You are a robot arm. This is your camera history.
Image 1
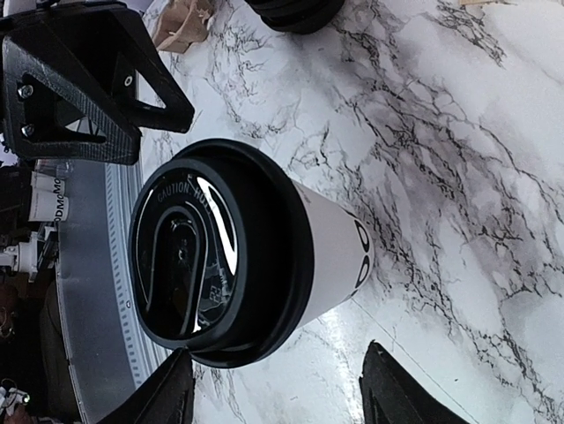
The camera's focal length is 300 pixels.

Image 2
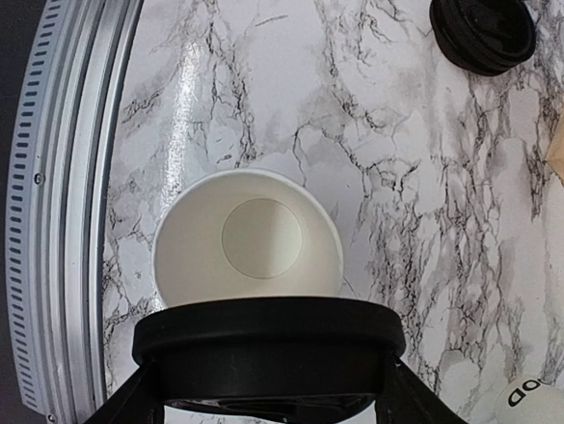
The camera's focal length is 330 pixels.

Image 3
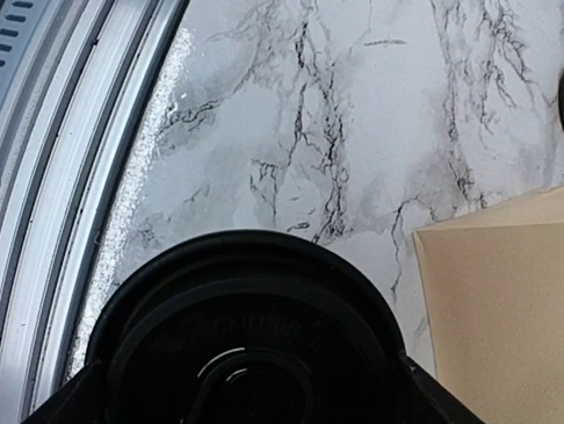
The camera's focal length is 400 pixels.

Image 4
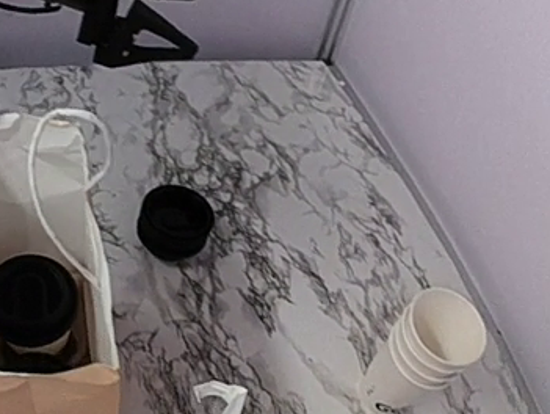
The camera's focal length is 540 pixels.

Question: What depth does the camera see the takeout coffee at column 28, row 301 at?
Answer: Roughly 43.0 centimetres from the viewpoint.

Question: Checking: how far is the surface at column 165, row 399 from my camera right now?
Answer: About 54.2 centimetres.

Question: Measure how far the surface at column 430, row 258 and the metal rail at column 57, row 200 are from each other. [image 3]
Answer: 20.9 centimetres or so.

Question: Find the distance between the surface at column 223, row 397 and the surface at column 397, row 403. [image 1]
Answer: 23.9 centimetres

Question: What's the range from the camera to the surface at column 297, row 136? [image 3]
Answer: About 21.6 centimetres from the camera.

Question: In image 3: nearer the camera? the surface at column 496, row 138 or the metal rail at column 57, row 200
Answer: The nearer one is the metal rail at column 57, row 200.

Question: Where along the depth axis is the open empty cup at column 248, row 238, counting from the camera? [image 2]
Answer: 25.1 centimetres, roughly.

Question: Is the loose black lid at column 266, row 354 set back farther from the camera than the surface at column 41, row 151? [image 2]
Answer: no

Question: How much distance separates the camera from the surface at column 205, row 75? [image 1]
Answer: Depth: 32.5 centimetres.

